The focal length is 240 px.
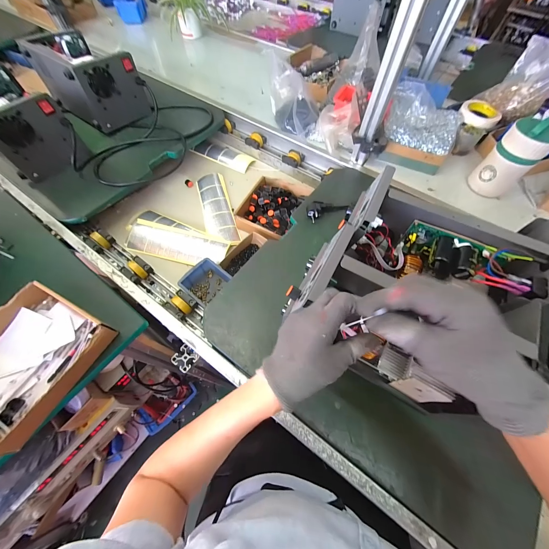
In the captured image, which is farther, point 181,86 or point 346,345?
point 181,86

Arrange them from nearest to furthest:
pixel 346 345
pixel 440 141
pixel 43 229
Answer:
pixel 346 345
pixel 43 229
pixel 440 141

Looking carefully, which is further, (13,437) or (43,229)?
(43,229)

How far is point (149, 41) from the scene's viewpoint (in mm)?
1274

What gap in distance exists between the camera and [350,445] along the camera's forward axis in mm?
372

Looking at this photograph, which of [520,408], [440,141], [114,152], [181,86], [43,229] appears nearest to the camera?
[520,408]

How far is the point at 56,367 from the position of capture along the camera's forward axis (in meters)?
0.421

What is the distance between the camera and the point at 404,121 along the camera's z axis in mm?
684

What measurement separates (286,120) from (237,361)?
71.0cm

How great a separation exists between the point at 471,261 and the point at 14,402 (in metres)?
0.762

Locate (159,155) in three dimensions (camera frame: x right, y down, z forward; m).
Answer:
(-0.339, -0.349, 0.701)

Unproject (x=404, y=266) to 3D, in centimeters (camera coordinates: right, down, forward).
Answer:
(23.8, -1.5, 43.6)

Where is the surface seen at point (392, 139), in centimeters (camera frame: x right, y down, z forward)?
(32.4, -37.3, 65.9)

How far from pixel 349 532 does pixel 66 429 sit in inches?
24.62

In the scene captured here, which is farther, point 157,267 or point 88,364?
point 157,267

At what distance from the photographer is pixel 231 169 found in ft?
2.631

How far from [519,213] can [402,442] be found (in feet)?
2.159

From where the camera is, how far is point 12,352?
0.425 metres

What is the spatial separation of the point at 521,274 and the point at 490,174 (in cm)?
38.9

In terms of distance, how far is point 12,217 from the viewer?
58.1cm

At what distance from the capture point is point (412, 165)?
0.688m

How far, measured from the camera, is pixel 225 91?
886 mm

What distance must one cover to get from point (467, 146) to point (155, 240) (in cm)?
93.9
